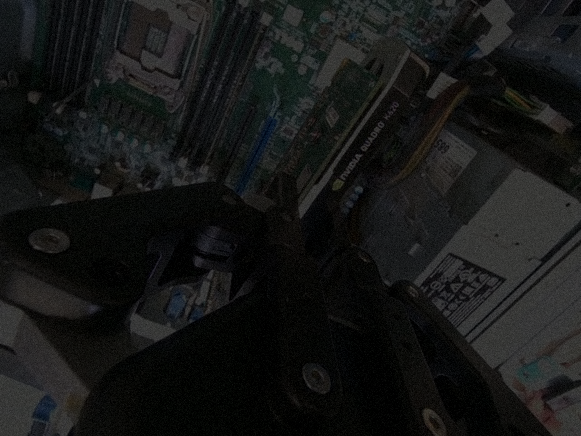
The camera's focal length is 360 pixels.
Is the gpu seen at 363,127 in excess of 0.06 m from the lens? yes
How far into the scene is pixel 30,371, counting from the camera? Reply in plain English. Pixel 30,371 lies at roughly 0.063 m from the camera.
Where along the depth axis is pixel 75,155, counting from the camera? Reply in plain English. The depth of pixel 75,155 is 0.350 m.
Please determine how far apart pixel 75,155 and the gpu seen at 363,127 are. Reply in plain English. In the real scene, pixel 75,155 and the gpu seen at 363,127 are separated by 0.326 m, point to point.
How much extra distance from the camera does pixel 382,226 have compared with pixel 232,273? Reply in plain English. The distance from the camera to pixel 382,226 minus the distance to pixel 232,273 comes out to 0.207 m.
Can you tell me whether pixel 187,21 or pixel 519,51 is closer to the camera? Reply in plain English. Of pixel 187,21 and pixel 519,51, the shallower in depth is pixel 519,51.
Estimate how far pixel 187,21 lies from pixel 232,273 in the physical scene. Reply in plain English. The distance separating pixel 232,273 and pixel 187,21 is roughly 0.261 m.
